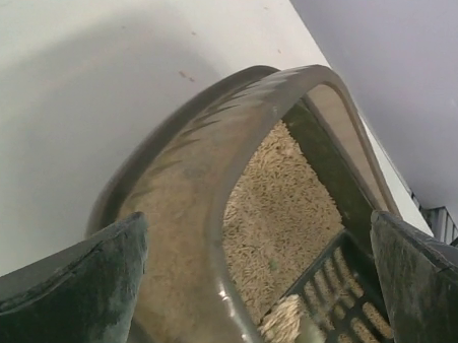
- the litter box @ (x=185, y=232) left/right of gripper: left
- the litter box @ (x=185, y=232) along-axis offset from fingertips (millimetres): 10
